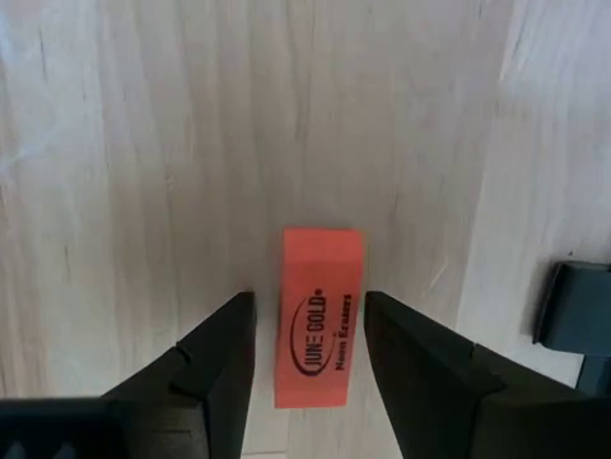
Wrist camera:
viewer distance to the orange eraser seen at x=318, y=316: 11.0 cm.
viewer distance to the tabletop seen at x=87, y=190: 9.3 cm.
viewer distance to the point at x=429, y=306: 11.9 cm.
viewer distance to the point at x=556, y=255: 12.2 cm.
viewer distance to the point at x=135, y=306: 10.3 cm.
